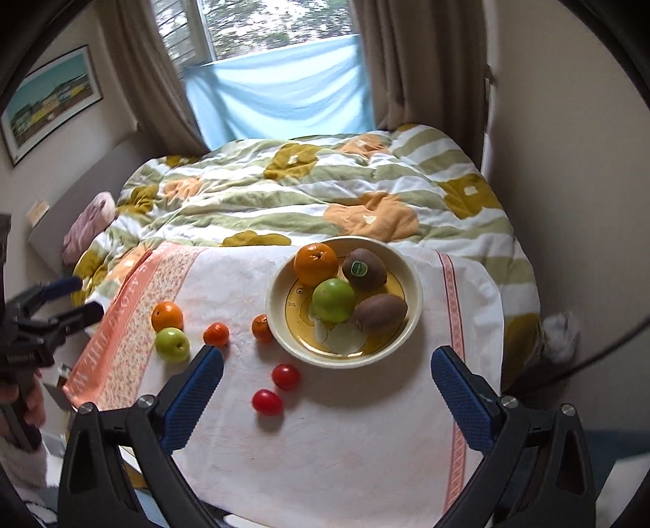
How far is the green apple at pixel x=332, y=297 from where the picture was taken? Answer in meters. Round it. 0.29 m
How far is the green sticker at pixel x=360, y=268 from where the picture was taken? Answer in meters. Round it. 0.32 m
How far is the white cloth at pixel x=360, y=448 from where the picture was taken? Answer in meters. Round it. 0.22 m
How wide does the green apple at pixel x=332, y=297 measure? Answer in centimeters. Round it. 5 cm
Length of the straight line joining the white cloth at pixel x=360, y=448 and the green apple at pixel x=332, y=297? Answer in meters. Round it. 0.18 m
